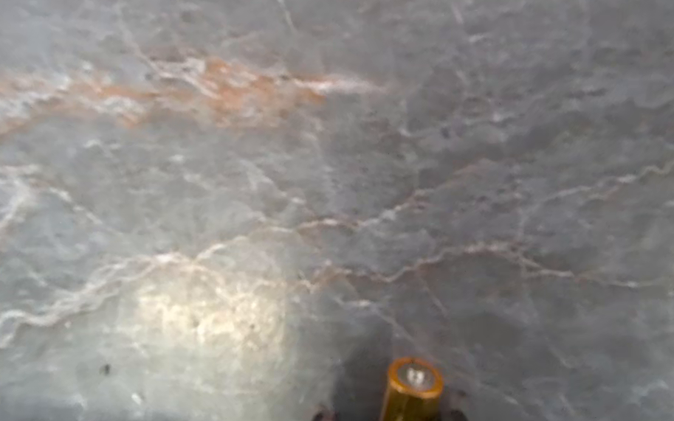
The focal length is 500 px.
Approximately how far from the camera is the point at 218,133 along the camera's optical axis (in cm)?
9.0

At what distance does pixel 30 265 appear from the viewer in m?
0.104

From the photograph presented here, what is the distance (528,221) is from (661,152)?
2.5cm

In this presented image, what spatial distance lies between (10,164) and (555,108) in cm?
9.9

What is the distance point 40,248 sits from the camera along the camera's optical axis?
10.2 centimetres

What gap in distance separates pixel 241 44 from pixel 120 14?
0.071ft

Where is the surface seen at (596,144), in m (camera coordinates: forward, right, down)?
(0.080, 0.044, -0.011)

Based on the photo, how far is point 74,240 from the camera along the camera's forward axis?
101mm

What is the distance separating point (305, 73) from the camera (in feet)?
0.278

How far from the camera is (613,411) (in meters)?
0.093

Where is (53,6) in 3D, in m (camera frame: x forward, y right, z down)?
(0.088, -0.049, -0.033)

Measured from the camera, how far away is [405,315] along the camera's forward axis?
94mm

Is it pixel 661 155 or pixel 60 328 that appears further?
pixel 60 328

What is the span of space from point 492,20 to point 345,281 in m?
0.050

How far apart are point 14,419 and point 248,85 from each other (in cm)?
8.4

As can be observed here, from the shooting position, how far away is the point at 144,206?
0.097 metres

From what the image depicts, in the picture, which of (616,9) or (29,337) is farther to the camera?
(29,337)

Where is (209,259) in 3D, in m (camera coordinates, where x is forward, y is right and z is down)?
(0.097, -0.023, 0.008)

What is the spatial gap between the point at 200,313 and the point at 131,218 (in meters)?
0.021

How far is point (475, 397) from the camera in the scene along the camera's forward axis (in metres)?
0.097

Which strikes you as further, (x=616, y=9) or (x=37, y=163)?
(x=37, y=163)
